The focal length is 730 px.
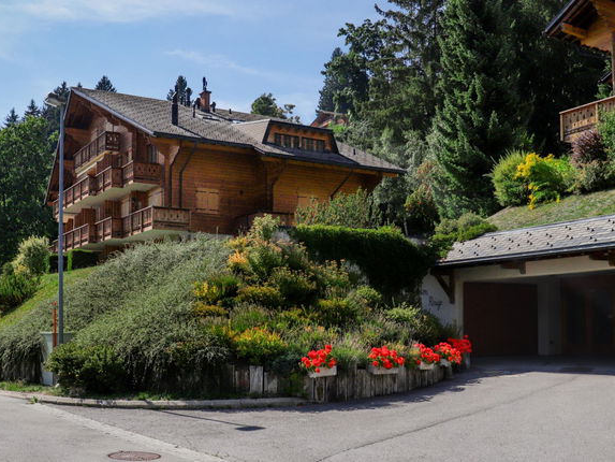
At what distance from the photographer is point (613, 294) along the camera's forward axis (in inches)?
957

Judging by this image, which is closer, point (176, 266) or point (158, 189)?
point (176, 266)

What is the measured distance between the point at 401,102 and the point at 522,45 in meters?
9.59

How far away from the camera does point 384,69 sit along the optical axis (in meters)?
51.2

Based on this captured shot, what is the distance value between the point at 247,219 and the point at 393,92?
2191 centimetres

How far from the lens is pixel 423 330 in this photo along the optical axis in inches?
732

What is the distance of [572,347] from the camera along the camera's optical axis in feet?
84.6

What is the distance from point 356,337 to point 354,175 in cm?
2158

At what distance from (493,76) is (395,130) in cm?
1455

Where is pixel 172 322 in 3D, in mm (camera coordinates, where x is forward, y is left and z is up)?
(16107, 2993, -2031)

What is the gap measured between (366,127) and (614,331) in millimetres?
33794

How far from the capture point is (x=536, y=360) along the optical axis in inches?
896

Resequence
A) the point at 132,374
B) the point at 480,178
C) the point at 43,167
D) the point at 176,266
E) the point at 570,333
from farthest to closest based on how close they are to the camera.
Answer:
the point at 43,167
the point at 480,178
the point at 570,333
the point at 176,266
the point at 132,374

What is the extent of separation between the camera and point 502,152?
34038 mm

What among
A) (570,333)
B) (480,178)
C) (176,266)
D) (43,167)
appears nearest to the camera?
(176,266)

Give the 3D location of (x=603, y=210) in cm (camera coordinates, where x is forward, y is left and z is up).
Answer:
(2365, -962, 68)

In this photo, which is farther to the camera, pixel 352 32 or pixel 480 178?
pixel 352 32

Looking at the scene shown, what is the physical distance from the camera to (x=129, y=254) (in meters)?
23.2

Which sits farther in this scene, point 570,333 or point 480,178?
point 480,178

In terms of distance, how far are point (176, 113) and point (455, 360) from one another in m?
21.9

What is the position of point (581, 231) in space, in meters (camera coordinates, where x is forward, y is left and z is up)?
(19.15, -7.20, -0.01)

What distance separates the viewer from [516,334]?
2572 centimetres

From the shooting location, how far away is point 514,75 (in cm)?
3541
